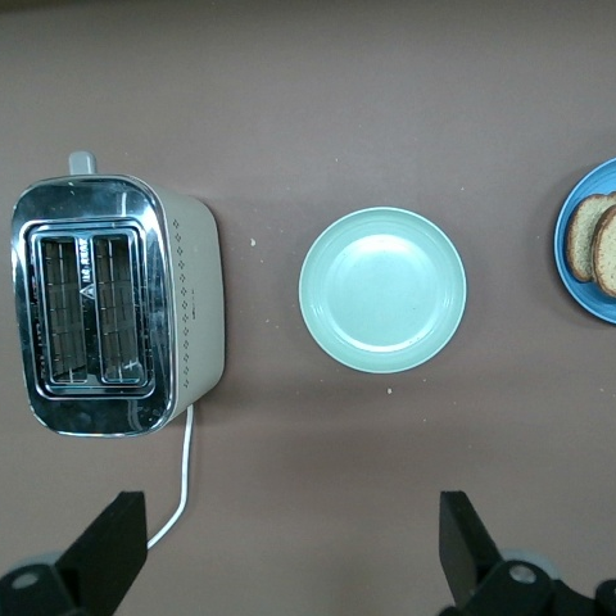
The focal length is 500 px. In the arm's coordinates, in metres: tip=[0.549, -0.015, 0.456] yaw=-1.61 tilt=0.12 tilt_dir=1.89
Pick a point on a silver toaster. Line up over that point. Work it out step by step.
Silver toaster: pixel (117, 304)
Spot straight below the gripper: (358, 316)
Offset right in the image ≈ -0.228 m
Offset up in the image ≈ 0.033 m
Image right, in the arm's axes = (cos(yaw), sin(yaw)) = (cos(-1.61), sin(-1.61)) = (-0.039, -0.999)
Image up, in the arm's axes = (-sin(yaw), cos(yaw)) = (0.999, -0.039)
Move = offset right · image right + offset up · image up = -0.228 · (-0.039, -0.999) + 0.033 · (0.999, -0.039) = (0.042, 0.226) m
Goal = tip + move = (0.549, -0.015) + (0.042, 0.226) = (0.591, 0.211) m
Distance to move = √(0.042² + 0.226²) = 0.230 m
Lined up to begin with (within 0.02 m)? 0.230 ≥ 0.02, so no
